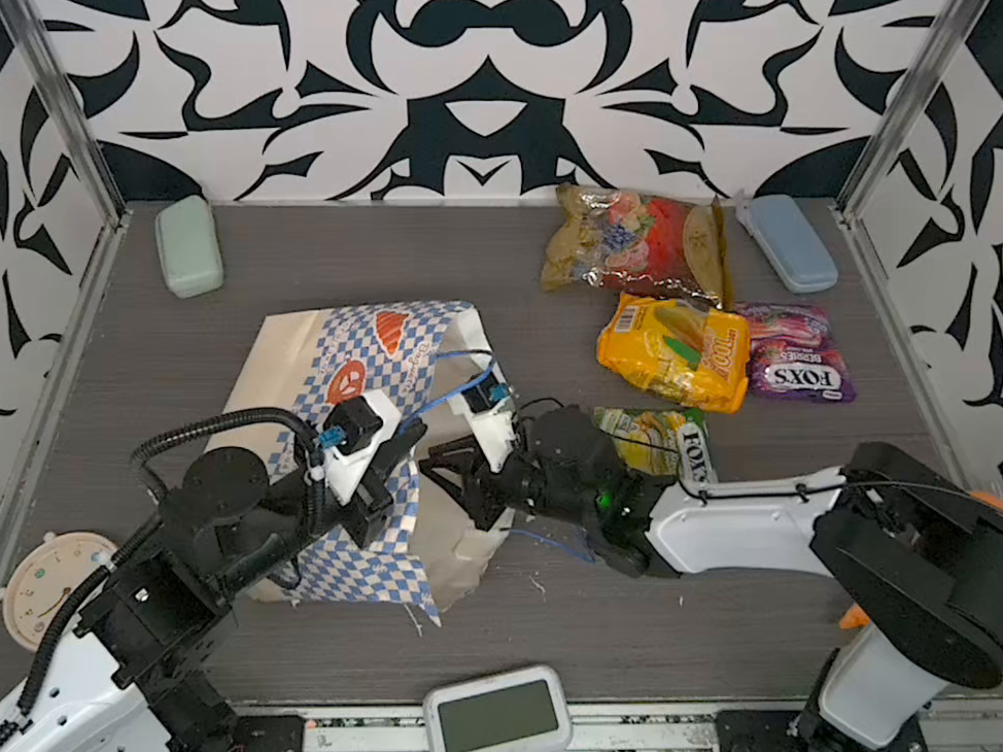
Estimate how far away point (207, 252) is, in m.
1.127
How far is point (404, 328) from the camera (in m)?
0.776
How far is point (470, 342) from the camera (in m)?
0.833
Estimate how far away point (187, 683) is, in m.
0.678
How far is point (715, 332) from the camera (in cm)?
102.3
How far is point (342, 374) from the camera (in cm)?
80.4
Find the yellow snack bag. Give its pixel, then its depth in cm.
(698, 353), 98.9 cm
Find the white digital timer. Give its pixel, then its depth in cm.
(519, 717), 73.9 cm
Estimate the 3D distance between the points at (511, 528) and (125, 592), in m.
0.401
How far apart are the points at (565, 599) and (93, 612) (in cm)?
50.8
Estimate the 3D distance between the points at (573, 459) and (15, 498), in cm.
73.6
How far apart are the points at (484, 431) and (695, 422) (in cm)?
34.2
